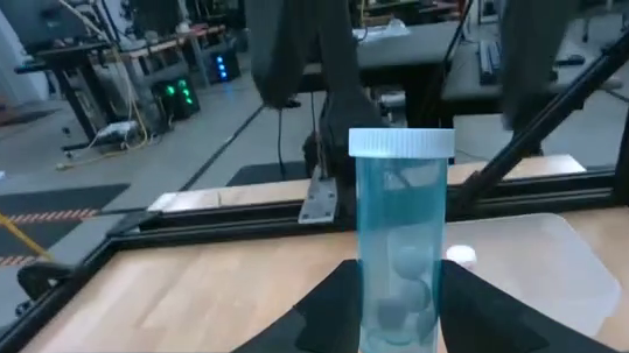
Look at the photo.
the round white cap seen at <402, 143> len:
2.5 centimeters
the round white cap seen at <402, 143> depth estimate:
8.7 centimeters
